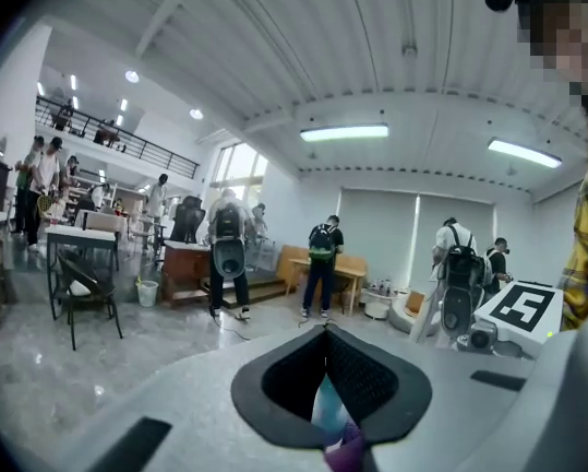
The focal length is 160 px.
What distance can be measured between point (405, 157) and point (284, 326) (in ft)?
11.019

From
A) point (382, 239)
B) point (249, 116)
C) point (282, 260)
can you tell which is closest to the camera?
point (249, 116)

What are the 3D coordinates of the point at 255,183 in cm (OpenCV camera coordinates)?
(-118.5, -161.4, 498.6)

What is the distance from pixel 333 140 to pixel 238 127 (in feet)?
5.269

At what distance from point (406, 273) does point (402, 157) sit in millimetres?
2259

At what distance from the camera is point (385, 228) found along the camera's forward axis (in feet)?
10.232

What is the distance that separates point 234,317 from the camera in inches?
76.86

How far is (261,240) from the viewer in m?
3.853

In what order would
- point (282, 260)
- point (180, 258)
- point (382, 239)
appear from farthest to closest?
point (282, 260)
point (382, 239)
point (180, 258)

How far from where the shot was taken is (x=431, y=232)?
8.558 ft

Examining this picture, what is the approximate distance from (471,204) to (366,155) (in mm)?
2429

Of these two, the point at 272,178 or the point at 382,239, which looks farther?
the point at 272,178

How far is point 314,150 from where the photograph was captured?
309.1 centimetres

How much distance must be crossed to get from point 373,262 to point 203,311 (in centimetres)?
312.6

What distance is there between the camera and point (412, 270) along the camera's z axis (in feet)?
8.938

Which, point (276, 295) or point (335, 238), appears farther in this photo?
point (276, 295)

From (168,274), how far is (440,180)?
4.769m

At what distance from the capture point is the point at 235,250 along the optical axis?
184.8 cm

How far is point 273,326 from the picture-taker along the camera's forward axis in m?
1.924

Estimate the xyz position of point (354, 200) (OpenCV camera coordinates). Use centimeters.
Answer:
(134.3, -82.2, 354.5)

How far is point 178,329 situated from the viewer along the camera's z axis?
1408 mm

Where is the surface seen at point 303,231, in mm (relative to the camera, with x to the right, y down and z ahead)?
(235, -120, 3987)
